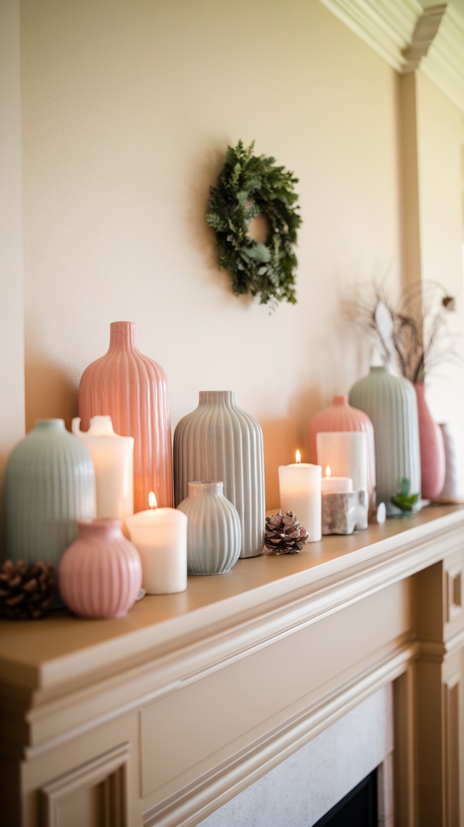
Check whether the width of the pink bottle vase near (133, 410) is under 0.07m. No
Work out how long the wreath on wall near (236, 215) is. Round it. Roughly 0.3m
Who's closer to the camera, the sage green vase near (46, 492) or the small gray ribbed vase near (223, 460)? The sage green vase
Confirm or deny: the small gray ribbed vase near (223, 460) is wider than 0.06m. Yes
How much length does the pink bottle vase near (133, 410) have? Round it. Roughly 0.3m
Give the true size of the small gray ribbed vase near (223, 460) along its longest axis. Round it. Roughly 0.3m
